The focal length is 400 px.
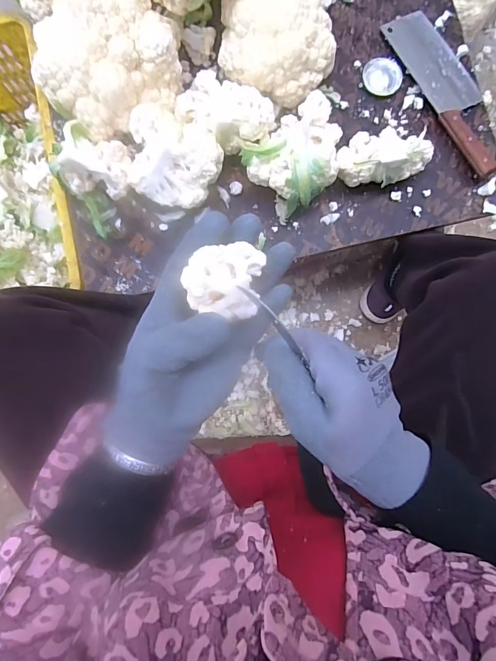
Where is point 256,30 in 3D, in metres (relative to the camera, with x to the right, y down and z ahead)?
(0.012, -0.431, 0.587)

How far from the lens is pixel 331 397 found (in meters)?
0.272

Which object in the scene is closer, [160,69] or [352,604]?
[352,604]

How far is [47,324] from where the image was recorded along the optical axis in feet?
1.465

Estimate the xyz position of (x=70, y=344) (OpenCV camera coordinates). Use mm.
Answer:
(-204, 17, 465)

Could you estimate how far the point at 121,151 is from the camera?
0.629 meters

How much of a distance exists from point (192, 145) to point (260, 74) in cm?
15.6

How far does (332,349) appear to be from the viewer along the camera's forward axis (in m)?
0.284

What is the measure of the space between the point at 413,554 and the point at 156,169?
1.899 ft

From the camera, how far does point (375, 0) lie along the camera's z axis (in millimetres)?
708

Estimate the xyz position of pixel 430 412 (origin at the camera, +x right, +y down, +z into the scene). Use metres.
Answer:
(0.202, 0.090, 0.436)

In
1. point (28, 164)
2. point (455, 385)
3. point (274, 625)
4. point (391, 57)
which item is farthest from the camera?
point (28, 164)

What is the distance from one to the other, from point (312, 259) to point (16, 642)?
80.5 cm

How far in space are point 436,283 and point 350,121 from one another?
35.1 centimetres

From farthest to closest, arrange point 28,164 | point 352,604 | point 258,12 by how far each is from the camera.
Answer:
point 28,164
point 258,12
point 352,604

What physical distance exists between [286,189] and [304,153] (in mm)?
54

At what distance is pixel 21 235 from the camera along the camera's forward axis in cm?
83.4

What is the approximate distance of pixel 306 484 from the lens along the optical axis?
380mm

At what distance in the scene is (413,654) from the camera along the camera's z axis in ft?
0.651

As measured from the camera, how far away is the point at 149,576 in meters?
0.241

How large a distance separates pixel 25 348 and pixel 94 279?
0.237 metres

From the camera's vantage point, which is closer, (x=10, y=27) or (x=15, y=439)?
(x=15, y=439)

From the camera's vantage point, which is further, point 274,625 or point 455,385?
point 455,385
